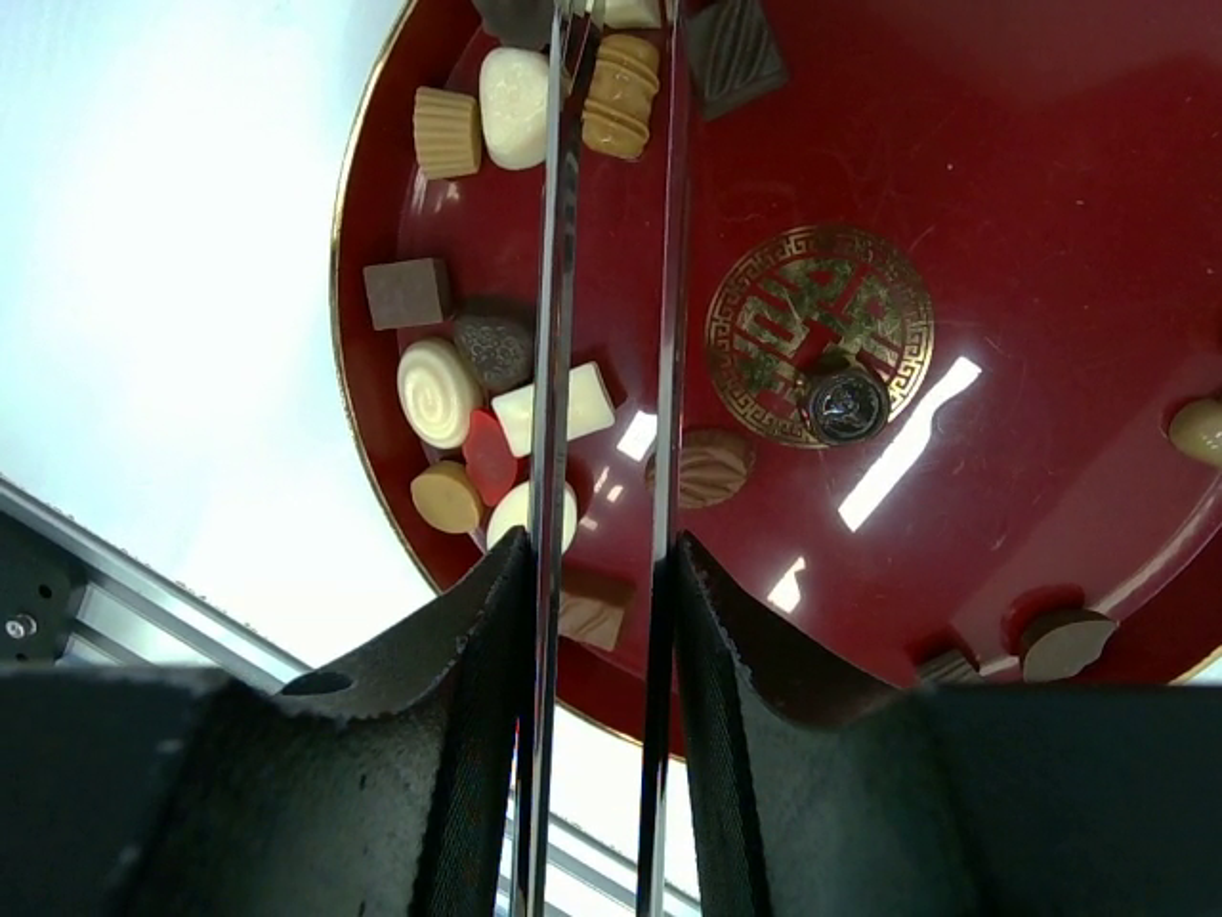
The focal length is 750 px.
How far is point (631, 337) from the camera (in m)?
0.243
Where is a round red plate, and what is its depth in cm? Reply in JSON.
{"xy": [1032, 172], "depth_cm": 21.0}
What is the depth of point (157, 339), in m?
0.276
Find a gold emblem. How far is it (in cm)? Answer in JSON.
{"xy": [764, 316], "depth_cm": 23.4}
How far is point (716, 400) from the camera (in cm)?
24.5
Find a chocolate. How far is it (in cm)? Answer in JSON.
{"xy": [443, 392], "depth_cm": 24.5}
